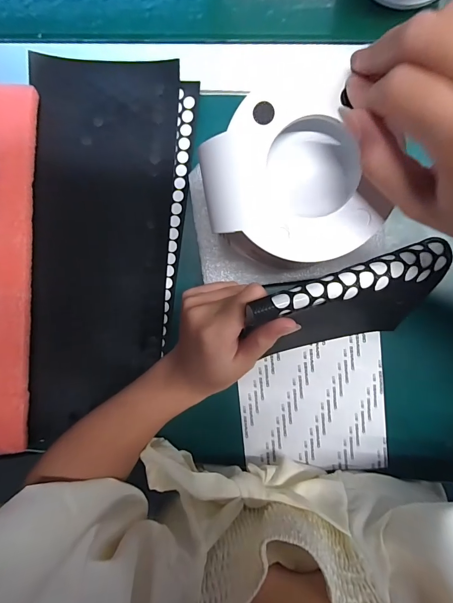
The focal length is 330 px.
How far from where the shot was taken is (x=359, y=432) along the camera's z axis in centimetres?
31.3

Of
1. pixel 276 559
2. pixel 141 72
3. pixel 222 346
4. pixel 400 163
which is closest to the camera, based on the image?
pixel 400 163

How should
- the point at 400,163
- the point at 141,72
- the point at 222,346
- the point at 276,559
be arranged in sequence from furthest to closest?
the point at 141,72 > the point at 276,559 > the point at 222,346 > the point at 400,163

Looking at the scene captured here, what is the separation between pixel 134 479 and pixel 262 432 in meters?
0.125

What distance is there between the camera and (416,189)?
14.1cm

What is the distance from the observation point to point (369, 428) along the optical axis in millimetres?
312

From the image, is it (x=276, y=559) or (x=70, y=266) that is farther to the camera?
(x=70, y=266)

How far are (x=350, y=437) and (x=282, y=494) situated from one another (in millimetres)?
97

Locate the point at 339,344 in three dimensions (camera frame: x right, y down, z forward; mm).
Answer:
(105, 40, 307)

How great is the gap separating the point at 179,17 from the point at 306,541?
417mm

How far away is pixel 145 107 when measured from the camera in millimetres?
293

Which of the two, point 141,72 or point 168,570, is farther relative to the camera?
point 141,72

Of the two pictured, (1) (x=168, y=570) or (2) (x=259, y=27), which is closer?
(1) (x=168, y=570)

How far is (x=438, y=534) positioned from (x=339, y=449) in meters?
0.126

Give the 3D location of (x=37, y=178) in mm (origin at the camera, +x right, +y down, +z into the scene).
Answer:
(-171, -112, 300)

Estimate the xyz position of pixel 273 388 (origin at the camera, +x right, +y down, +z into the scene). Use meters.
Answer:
(0.045, 0.083, 0.314)

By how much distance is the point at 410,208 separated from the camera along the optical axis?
5.69 inches

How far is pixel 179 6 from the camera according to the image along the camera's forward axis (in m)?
0.293

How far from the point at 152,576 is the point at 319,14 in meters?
0.452

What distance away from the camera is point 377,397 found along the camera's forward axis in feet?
1.010

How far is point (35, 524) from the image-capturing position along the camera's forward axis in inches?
9.01

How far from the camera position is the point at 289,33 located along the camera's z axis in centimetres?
29.4

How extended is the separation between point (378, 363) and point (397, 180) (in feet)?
0.679
